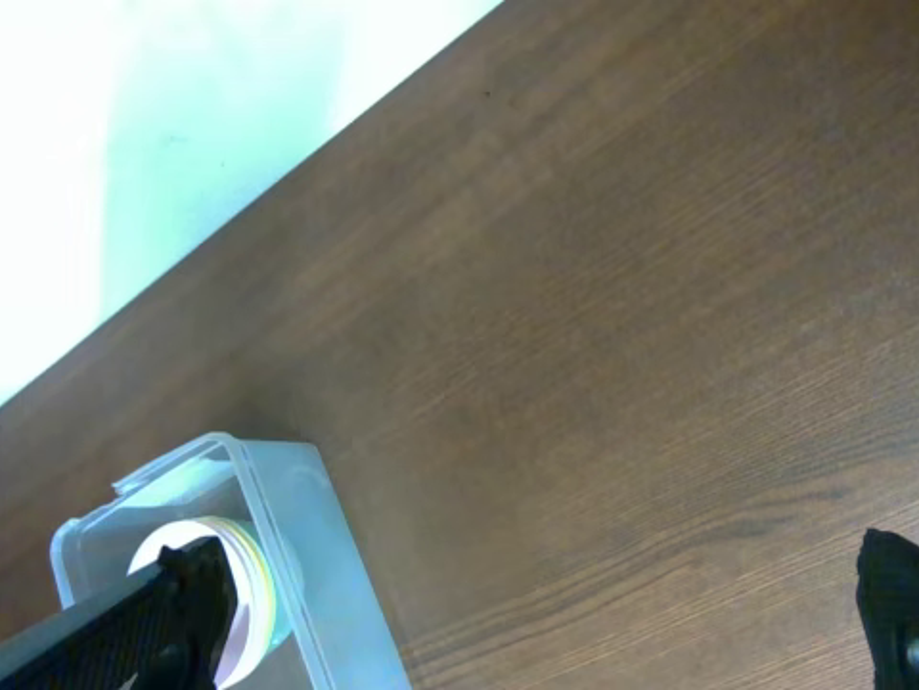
### Compute the depth of the container near (x=253, y=482) in camera coordinates. [m]
0.397 m

### so is the container near (x=253, y=482) left of the tool tip or what
yes

